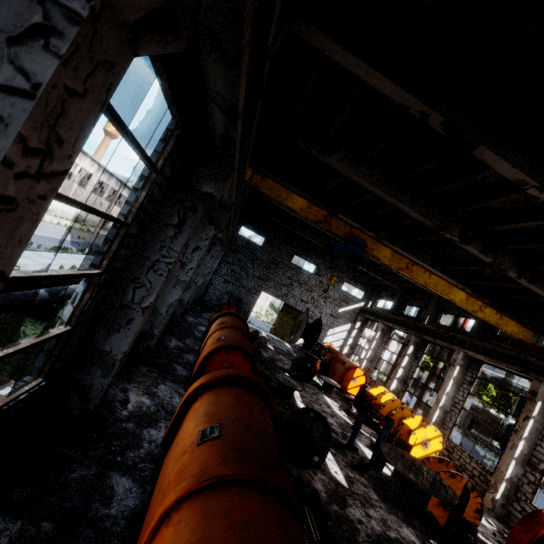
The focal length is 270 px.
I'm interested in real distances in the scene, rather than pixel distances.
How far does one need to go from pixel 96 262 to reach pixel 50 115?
13.6 feet

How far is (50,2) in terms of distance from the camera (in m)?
1.15

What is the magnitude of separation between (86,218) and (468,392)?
178 feet

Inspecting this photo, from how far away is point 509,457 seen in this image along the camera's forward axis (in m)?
12.5

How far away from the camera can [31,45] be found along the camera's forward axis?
1139mm

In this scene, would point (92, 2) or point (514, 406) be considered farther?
point (514, 406)

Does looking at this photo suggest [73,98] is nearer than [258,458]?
Yes

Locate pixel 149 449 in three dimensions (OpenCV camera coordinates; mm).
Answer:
(-2843, 4103, 6297)

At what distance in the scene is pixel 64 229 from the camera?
3203 centimetres

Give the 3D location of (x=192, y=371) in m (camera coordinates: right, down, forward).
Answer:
(-3.23, 4.05, 11.04)

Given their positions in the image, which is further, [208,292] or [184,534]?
[208,292]

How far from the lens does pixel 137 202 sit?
4773mm

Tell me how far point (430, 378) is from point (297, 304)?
13.5m

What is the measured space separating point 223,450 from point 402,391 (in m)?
20.9

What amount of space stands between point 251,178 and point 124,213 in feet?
22.0

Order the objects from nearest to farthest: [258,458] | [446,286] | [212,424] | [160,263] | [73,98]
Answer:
[73,98], [258,458], [212,424], [160,263], [446,286]

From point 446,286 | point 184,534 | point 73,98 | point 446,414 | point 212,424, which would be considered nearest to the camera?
point 73,98

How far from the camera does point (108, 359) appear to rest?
18.0 ft

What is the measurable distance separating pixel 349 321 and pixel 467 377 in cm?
1395

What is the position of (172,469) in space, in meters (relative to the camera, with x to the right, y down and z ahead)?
(-1.63, 3.26, 4.48)

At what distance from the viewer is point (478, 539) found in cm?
972

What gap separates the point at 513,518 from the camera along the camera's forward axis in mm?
12047

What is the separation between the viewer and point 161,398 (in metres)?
8.23
